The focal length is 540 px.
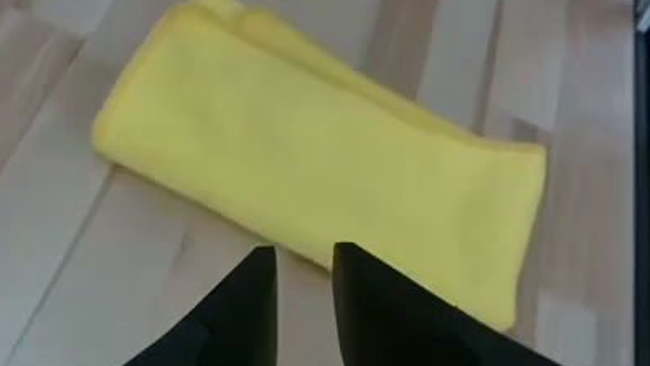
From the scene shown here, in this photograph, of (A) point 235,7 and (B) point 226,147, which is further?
(A) point 235,7

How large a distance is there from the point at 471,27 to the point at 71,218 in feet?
0.883

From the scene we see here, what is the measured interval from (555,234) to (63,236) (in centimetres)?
25.2

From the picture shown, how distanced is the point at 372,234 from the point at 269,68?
9.5 centimetres

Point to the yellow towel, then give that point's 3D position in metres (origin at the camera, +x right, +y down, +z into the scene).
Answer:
(322, 144), at (-0.002, -0.019, 0.257)

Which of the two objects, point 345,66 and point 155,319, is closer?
point 155,319

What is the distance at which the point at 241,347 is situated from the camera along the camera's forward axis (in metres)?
0.064

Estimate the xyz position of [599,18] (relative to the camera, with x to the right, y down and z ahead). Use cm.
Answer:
(19.0, -11.6, 40.0)

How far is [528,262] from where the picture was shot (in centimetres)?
29.3

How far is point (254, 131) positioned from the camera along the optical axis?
0.248 meters

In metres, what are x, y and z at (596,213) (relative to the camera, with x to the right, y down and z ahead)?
(0.151, 0.017, 0.323)

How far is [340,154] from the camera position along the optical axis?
257 mm

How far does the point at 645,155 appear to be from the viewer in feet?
1.163

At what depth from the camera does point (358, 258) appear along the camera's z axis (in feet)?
0.322

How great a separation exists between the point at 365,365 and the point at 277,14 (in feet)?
0.855

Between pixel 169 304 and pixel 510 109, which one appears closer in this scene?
pixel 169 304

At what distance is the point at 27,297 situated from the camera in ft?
0.674

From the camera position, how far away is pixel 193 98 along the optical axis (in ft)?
0.799
